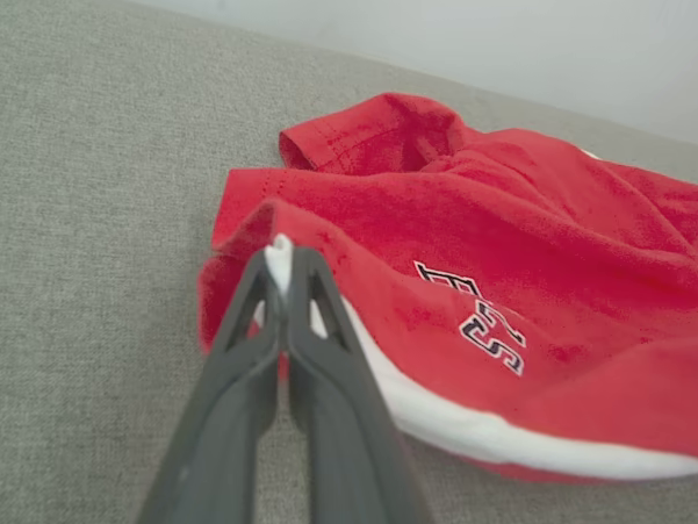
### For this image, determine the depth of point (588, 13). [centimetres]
58.6

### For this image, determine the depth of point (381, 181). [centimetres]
19.4

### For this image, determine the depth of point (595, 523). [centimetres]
20.3

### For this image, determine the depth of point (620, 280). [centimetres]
23.3

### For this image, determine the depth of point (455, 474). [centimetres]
18.8

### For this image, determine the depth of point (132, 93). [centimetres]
23.0

